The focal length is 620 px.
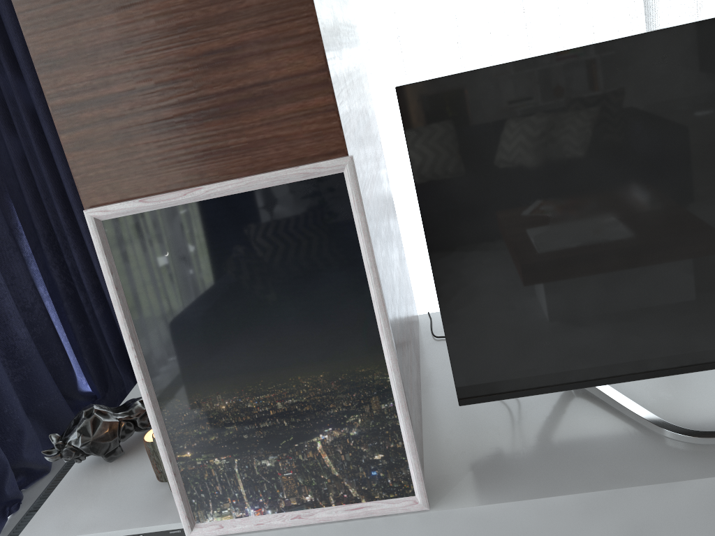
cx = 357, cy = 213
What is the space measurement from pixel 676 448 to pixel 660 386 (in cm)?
21

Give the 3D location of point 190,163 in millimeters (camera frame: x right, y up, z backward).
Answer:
(-294, 87, -1088)

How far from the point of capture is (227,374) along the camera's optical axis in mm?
1172

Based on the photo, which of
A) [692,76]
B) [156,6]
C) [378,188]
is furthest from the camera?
[378,188]

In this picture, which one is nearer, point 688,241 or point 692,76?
point 692,76

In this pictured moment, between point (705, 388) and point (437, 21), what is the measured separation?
5.43 feet

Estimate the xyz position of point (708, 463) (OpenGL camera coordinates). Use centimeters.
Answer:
(65, -47, -115)

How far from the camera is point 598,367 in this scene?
130 centimetres

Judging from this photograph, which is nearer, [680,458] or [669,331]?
[680,458]

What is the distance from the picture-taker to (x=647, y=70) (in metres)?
1.13

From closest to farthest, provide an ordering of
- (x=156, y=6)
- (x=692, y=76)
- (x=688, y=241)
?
(x=156, y=6)
(x=692, y=76)
(x=688, y=241)

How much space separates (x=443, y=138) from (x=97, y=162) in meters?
0.64

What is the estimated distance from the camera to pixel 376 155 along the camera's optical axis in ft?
5.27

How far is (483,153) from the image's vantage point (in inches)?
46.9

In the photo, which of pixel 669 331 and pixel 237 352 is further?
pixel 669 331

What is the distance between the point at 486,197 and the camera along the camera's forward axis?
1.22 m

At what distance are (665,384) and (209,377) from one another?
1.01 metres

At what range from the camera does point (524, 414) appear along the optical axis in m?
1.41

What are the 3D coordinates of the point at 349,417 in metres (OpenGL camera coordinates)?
(-0.02, -0.39, -1.17)

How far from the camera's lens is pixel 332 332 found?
1133 mm

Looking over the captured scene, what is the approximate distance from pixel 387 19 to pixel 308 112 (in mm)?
1515

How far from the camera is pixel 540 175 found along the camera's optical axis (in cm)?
119

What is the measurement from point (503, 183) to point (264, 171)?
464mm
